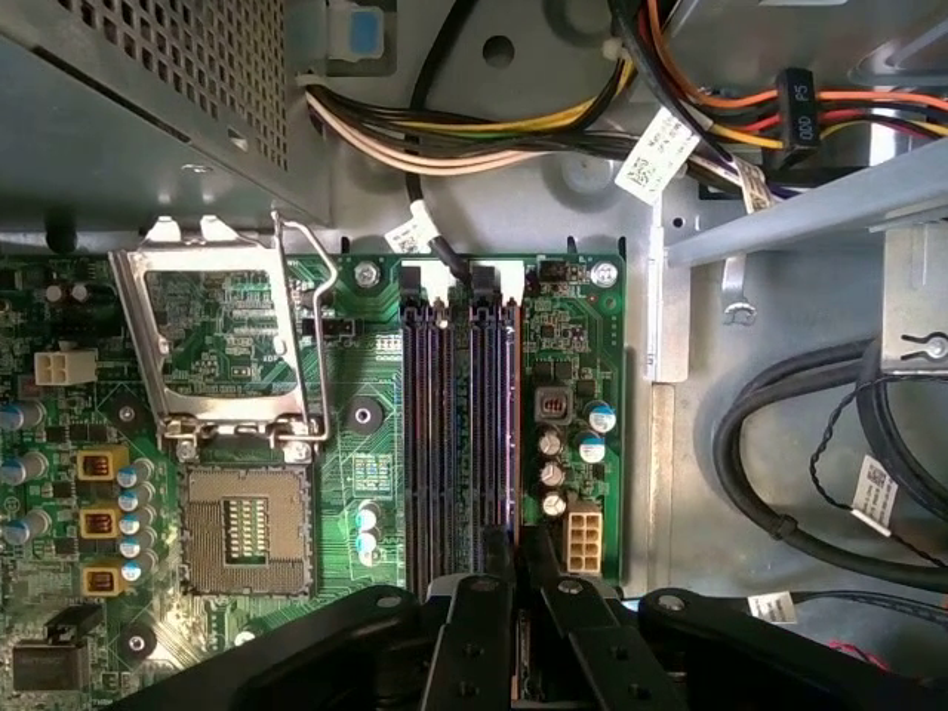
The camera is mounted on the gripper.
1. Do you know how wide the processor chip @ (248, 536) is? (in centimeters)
I'd estimate 3.9 cm.
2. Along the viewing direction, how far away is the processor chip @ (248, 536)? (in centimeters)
The depth is 18.3 cm.
